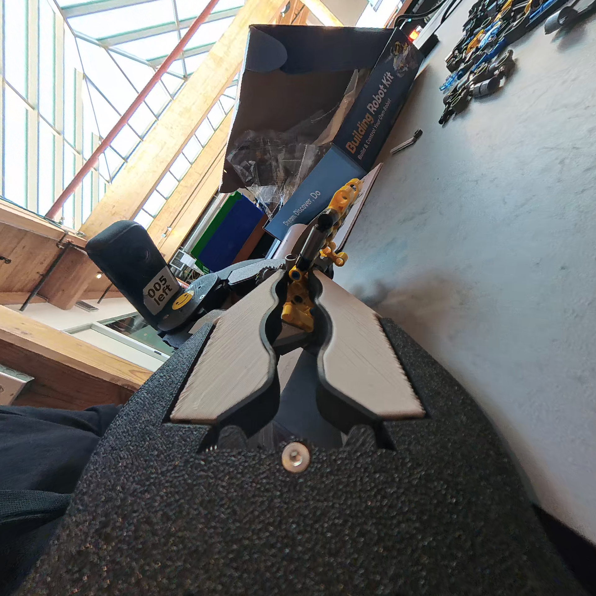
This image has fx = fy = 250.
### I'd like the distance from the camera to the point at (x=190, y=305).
228 millimeters

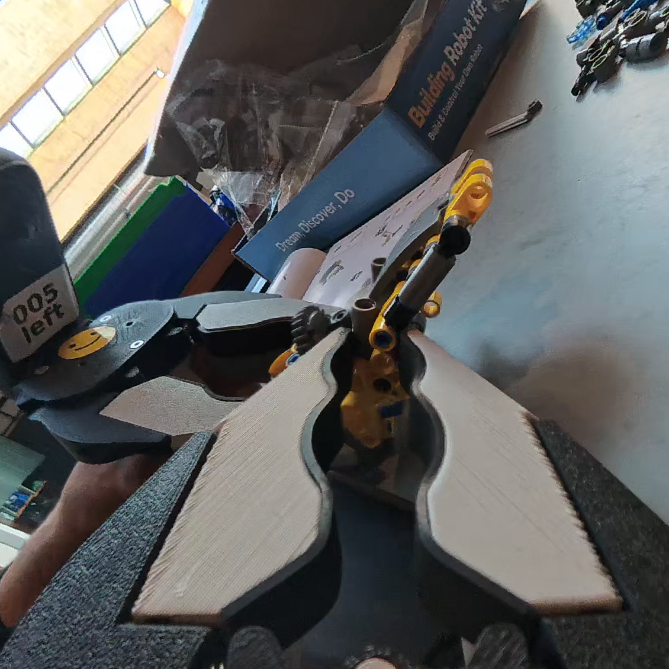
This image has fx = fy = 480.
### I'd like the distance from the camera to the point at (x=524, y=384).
135 millimeters

